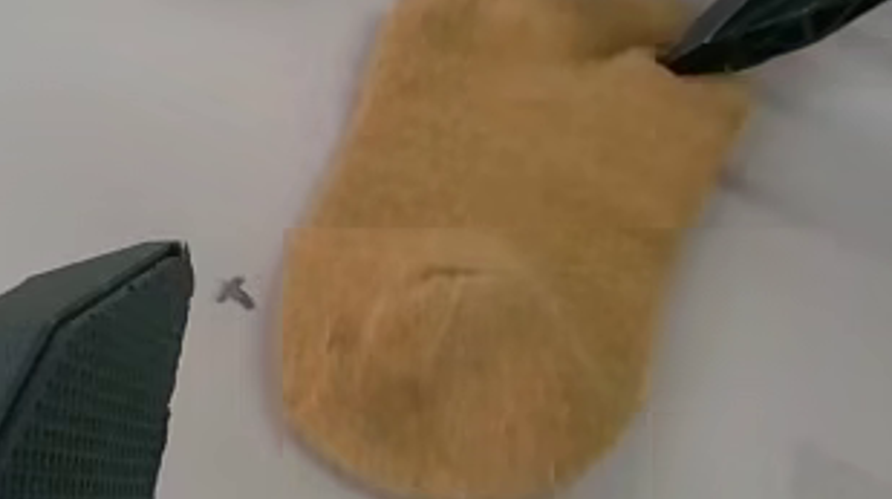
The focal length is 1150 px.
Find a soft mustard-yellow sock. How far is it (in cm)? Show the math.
Position in the image: (521, 174)
Endpoints: (329, 171), (663, 293)
Apparent span = √((663 - 329)² + (293 - 171)²) = 356 px
Physical span ≈ 7.4 cm
Distance from the camera = focal length × physical span / apparent span = 1150 × 7.4 / 356 = 23.9 cm
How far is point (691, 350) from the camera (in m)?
0.235
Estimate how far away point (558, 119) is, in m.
0.263
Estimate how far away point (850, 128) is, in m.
0.307
